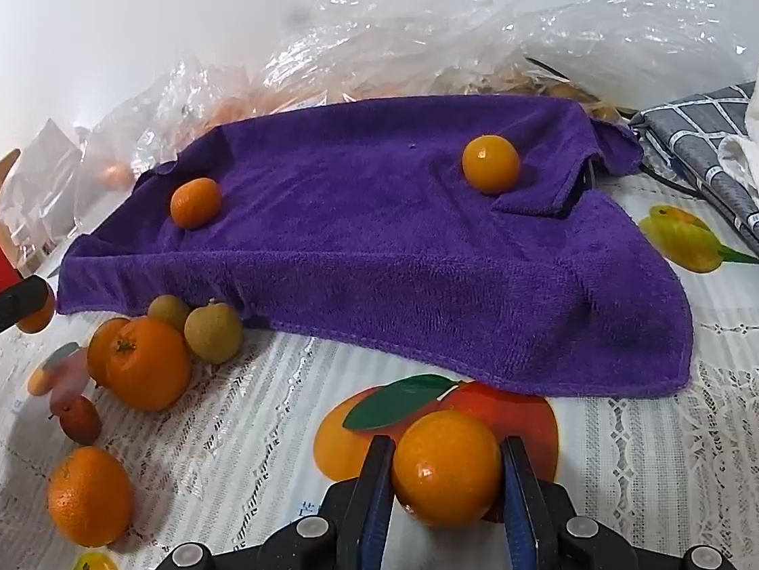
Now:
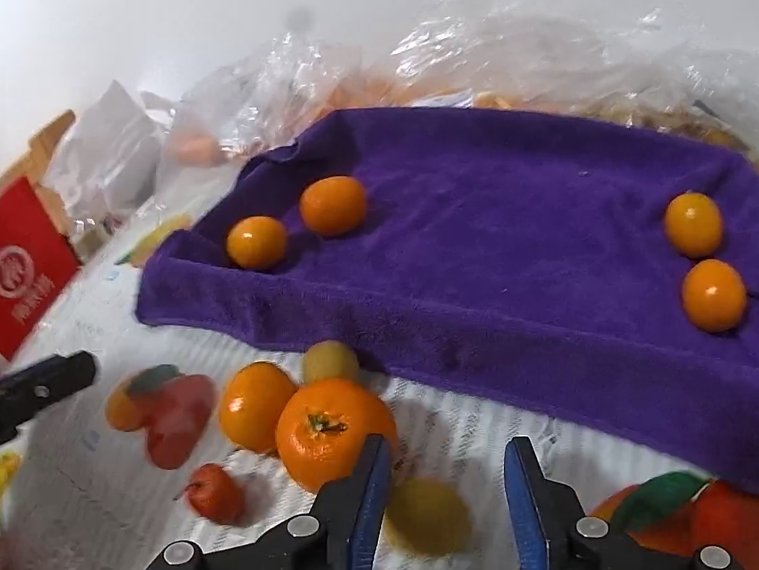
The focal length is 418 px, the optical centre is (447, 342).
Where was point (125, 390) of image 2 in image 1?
[42, 367]
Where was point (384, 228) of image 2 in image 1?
[231, 215]
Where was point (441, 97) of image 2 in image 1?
[302, 101]
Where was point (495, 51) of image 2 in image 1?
[349, 53]
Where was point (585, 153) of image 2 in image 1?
[415, 127]
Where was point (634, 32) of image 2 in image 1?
[470, 11]
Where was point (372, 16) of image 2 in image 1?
[255, 38]
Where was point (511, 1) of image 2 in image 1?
[363, 6]
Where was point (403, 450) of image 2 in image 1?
[204, 374]
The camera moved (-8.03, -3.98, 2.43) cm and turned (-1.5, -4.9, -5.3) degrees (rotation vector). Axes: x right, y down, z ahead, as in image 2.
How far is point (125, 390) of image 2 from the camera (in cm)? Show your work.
In image 1: (42, 367)
Lens distortion: too large to triangulate
Depth by eye: about 18.3 cm
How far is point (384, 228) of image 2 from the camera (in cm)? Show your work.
In image 1: (231, 215)
Lens distortion: too large to triangulate
Depth by eye: about 23.4 cm
